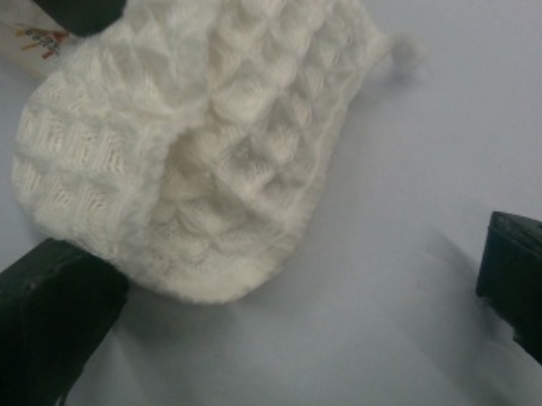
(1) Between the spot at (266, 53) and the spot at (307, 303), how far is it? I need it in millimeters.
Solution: 61 millimeters.
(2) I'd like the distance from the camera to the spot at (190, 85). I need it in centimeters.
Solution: 6.6 centimeters.
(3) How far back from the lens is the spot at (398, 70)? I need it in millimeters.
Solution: 135 millimeters.
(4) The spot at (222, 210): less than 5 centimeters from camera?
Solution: No.
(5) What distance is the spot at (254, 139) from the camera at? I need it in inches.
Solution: 2.9 inches.
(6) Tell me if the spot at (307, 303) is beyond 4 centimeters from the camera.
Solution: Yes.
